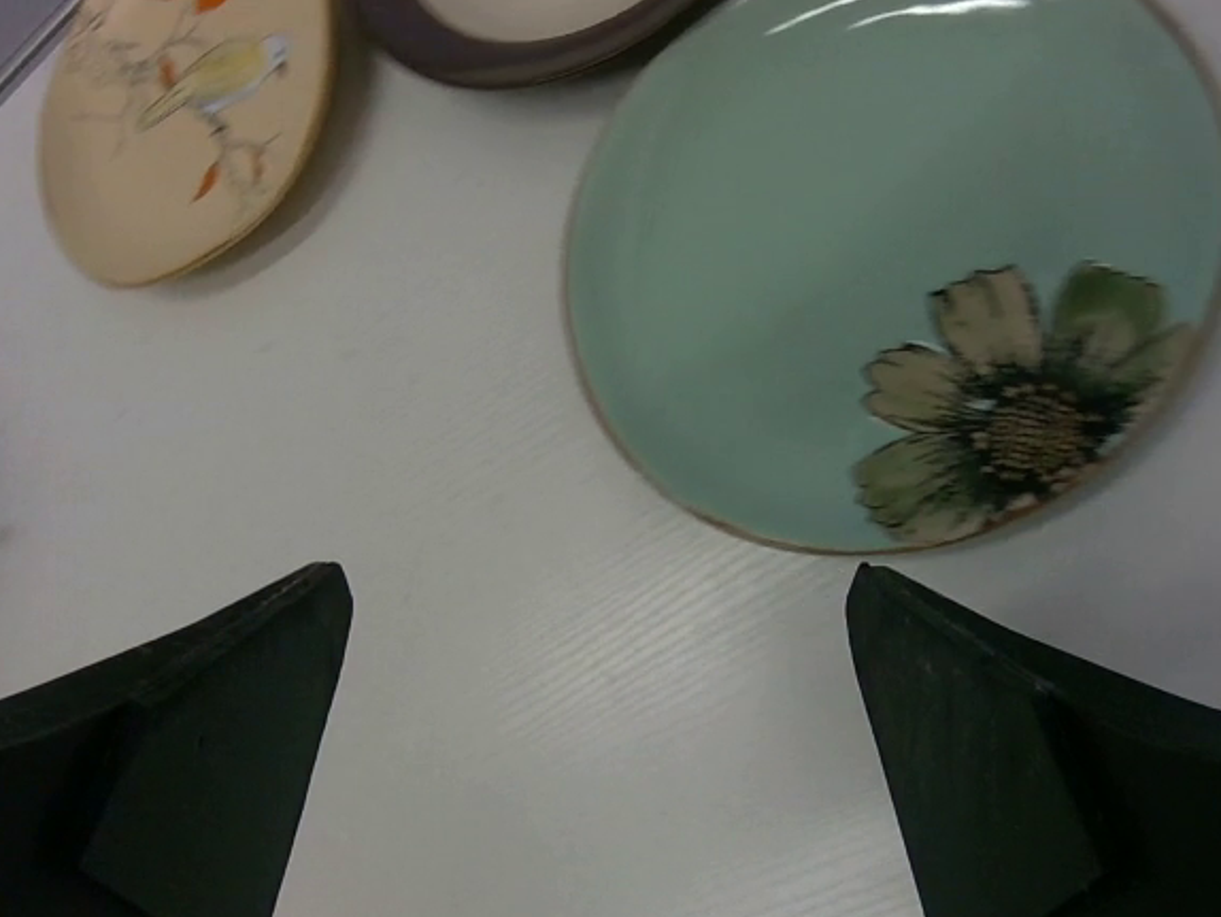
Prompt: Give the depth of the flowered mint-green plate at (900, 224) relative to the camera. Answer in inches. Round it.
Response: 10in

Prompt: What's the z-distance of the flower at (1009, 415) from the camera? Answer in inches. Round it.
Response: 9in

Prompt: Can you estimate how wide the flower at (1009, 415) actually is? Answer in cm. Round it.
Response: 6cm

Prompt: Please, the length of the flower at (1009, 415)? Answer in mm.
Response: 95mm

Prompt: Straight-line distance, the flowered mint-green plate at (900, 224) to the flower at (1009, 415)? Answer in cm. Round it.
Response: 7cm

